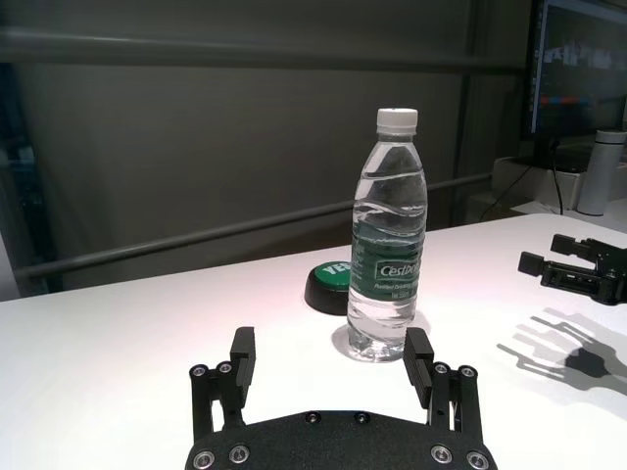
* **the bottle at pixel [390, 196] long side:** 24 cm
* **gripper opening for the bottle at pixel [390, 196]:** 6 cm
* **distance from camera to the bottle at pixel [390, 196]:** 33 cm
